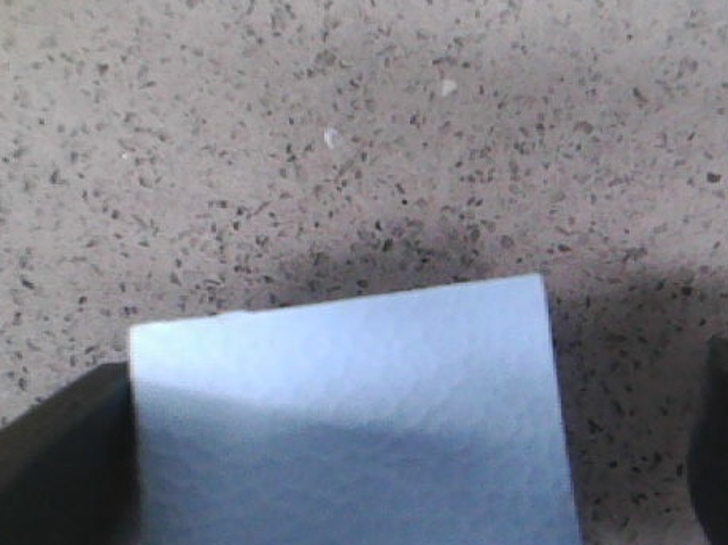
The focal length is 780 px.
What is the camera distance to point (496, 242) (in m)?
0.17

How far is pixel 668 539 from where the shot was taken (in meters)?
0.16

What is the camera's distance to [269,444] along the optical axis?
11.1 cm

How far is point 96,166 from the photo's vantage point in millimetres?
183

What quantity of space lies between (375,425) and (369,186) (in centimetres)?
7.8

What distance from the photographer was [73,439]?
8.8cm

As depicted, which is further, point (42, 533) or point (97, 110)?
point (97, 110)

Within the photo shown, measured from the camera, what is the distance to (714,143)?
0.17 meters

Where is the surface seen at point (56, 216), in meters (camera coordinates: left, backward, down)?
(0.069, -0.182, -0.013)

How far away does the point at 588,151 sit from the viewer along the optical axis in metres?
0.17

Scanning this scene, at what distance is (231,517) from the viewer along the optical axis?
11.0cm

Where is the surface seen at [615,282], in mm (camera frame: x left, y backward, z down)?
(-56, -169, 2)

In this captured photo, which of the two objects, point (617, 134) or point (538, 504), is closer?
point (538, 504)

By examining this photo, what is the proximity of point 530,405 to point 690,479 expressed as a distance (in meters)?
0.02

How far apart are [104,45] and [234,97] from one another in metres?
0.03

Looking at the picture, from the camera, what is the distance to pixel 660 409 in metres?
0.17

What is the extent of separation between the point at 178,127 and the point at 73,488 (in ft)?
0.36

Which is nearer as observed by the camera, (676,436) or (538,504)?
(538,504)

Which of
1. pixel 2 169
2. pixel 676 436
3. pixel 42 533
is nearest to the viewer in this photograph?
pixel 42 533

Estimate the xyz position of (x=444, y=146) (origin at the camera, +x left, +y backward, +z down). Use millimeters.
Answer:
(-18, -176, -29)

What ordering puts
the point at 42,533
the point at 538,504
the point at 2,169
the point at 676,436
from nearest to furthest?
the point at 42,533
the point at 538,504
the point at 676,436
the point at 2,169

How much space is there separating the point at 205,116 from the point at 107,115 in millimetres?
23

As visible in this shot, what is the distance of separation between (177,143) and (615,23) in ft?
0.35
